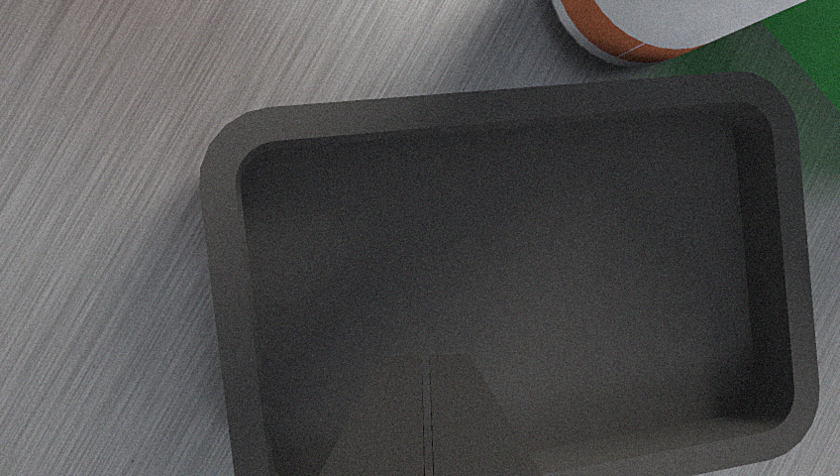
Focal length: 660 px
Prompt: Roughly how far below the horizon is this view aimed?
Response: 79°

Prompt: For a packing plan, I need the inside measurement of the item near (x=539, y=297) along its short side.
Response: 9.0 centimetres

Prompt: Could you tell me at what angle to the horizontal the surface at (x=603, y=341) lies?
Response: 0°

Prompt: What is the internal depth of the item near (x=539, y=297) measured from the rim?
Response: 1.6 centimetres

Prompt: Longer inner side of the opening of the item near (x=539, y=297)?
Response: 14.2 centimetres

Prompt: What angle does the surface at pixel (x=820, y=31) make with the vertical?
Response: 0°

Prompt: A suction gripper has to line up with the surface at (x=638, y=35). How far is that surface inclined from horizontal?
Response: 90°

